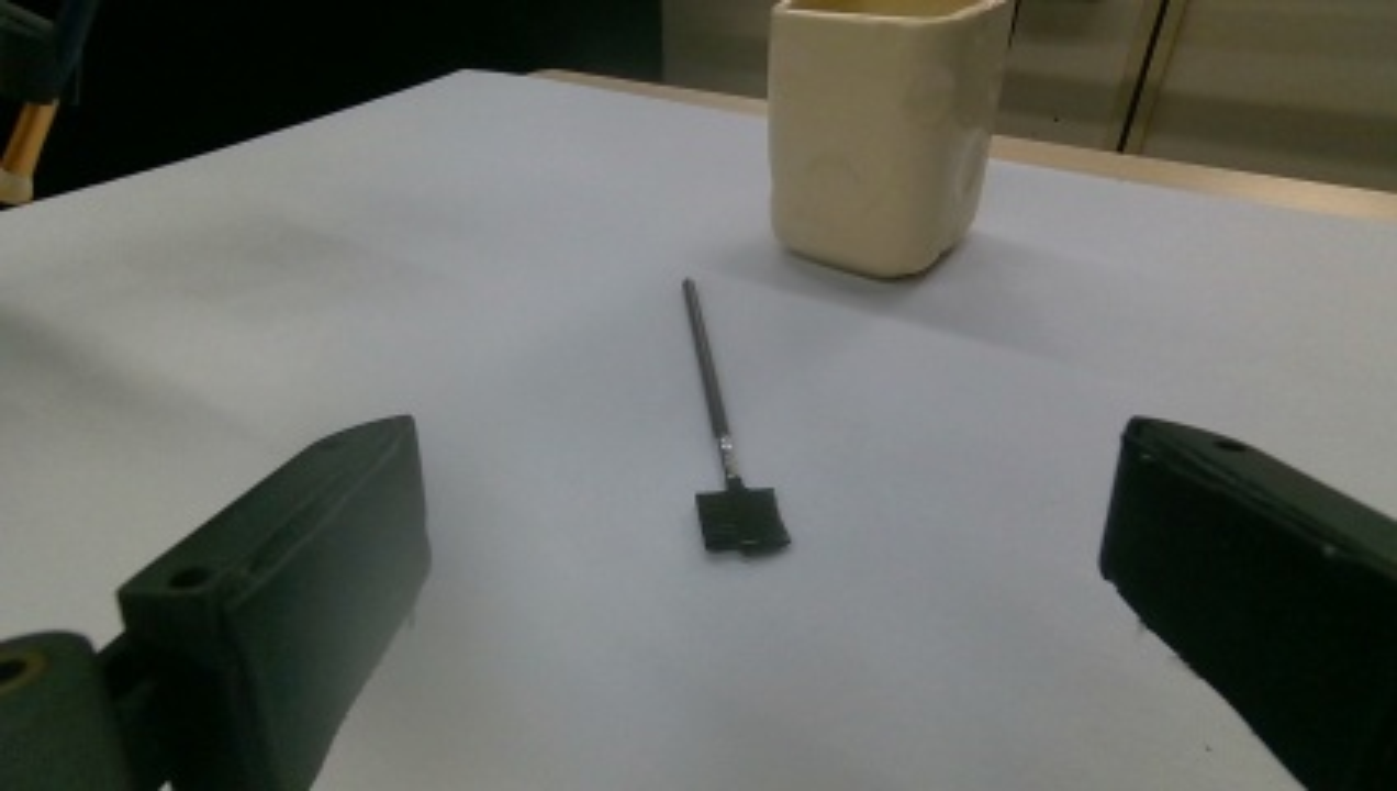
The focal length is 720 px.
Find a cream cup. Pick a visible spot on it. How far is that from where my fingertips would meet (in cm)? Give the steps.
Where the fingertips would meet: at (753, 448), depth ≈ 11.2 cm
Cream cup: at (887, 123), depth ≈ 27.7 cm
Ahead = object depth - fingertip depth = 27.7 - 11.2 = 16.5 cm
Right of the fingertips ≈ 6.6 cm
Down from the fingertips ≈ -11.4 cm
Distance = √(ahead² + right² + down²) = √(16.5² + 6.6² + (-11.4)²) = 21.1 cm
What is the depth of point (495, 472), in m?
0.243
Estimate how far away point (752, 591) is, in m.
0.198
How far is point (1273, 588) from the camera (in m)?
0.065
